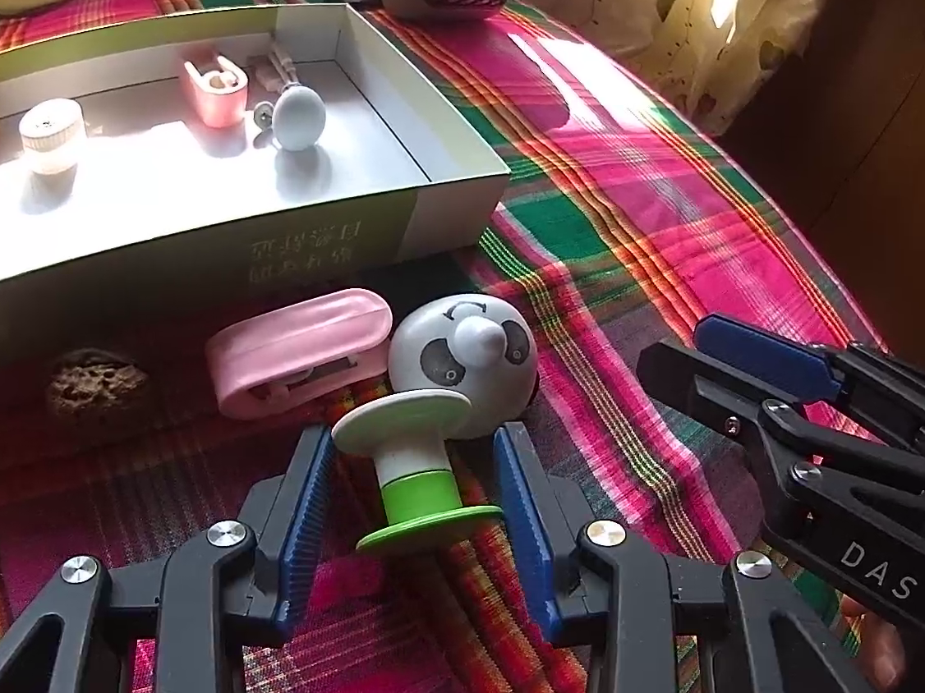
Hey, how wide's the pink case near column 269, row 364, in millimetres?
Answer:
24 millimeters
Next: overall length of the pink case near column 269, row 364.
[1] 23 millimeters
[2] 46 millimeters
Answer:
[2] 46 millimeters
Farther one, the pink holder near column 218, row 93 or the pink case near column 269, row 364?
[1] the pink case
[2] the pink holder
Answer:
[2] the pink holder
